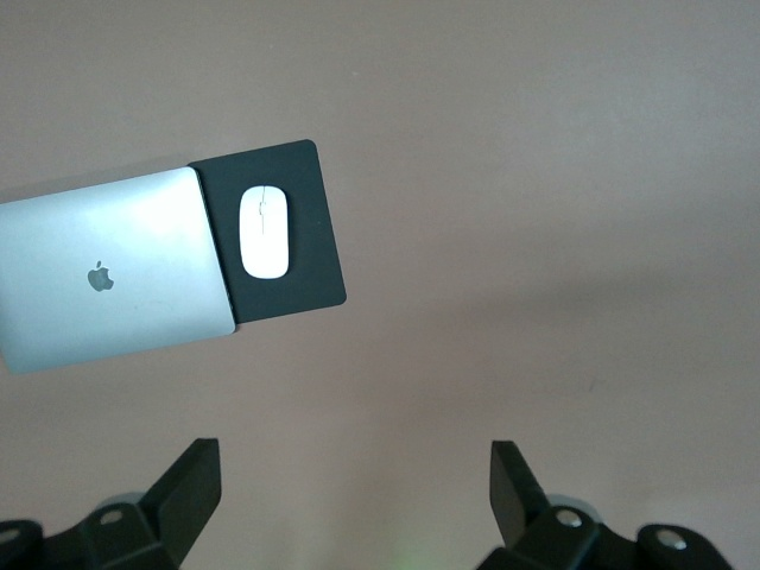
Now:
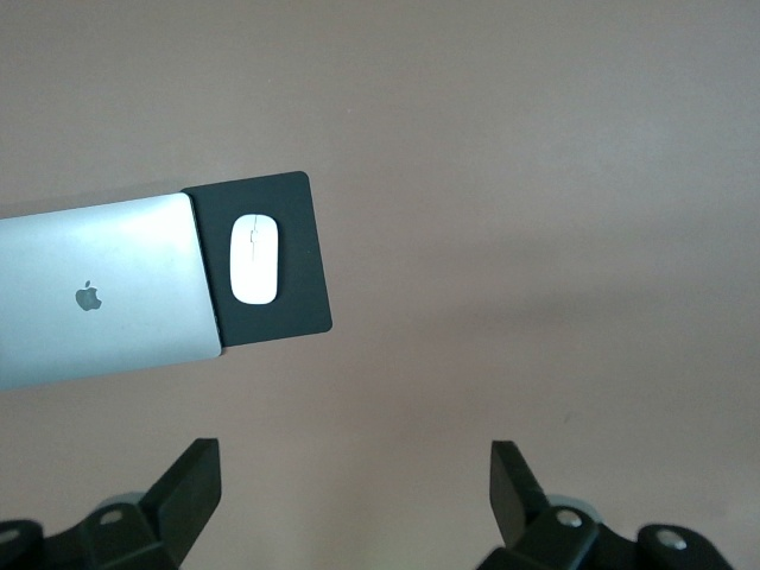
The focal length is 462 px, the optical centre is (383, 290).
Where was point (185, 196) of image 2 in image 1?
[192, 170]
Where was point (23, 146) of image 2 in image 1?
[27, 127]
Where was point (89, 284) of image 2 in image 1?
[100, 264]
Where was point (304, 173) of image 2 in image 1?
[311, 142]
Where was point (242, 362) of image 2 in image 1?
[257, 339]
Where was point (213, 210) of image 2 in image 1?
[220, 184]
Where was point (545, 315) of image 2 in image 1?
[567, 280]
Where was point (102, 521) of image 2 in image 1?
on the gripper
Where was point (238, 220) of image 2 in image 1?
[246, 193]
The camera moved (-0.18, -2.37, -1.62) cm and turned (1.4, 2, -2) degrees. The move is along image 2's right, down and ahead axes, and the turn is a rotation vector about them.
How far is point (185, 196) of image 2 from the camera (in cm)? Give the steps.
In image 1: (192, 170)
Lens distortion: small
Without the rotation = (192, 170) rotated by (-1.4, -2, 2) degrees = (178, 173)
Shift in y = 173 − 196 = -23 px
Pixels from centre = 173 − 290 = -117 px
Depth = (focal length × move down − pixels from centre × move ahead) ÷ shift = (462 × (-2.37) − (-117) × (-1.62)) ÷ (-23) = (-1094.94 − 189.54) ÷ (-23) = -1284.48 ÷ (-23) = 55.8 cm
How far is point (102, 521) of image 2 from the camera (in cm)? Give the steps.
In image 1: it moves with the camera, so can't triangulate
Estimated depth ≈ 10.2 cm
